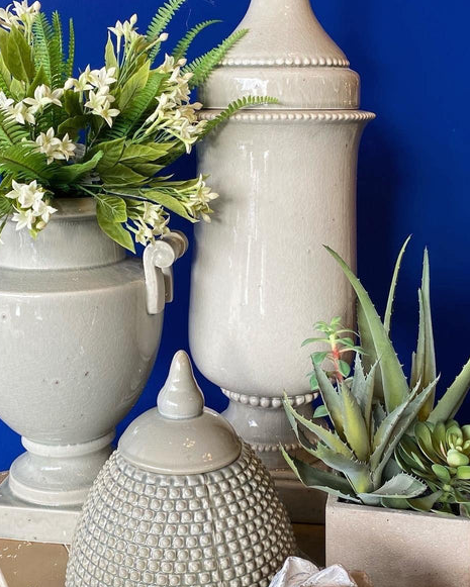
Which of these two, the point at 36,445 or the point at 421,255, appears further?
the point at 421,255

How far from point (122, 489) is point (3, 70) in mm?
426

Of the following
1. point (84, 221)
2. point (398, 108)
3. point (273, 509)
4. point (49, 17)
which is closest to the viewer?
point (273, 509)

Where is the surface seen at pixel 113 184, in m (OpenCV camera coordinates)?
(-0.13, -0.11, 0.78)

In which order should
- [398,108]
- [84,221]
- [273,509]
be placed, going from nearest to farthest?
[273,509]
[84,221]
[398,108]

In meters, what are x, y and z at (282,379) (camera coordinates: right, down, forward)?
(0.05, 0.10, 0.87)

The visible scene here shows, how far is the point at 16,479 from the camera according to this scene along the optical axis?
0.86 m

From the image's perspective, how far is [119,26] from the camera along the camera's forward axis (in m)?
0.78

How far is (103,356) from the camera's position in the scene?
2.54 feet

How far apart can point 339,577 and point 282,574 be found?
0.04m

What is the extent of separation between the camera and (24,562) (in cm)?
78

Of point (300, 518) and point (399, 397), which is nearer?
point (399, 397)

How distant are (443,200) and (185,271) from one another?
51 cm

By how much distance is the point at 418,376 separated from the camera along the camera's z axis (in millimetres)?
719

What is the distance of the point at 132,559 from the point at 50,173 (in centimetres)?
37

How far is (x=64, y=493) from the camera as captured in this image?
2.73ft

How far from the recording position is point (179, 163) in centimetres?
109

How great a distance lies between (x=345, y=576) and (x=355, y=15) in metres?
0.93

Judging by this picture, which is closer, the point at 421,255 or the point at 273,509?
the point at 273,509

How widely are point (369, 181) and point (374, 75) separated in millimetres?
176

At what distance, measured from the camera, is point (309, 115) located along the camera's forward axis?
0.80 meters

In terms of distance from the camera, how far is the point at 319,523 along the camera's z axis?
885 millimetres

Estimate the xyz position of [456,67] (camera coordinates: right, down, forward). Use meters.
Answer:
(0.38, -0.39, 1.31)
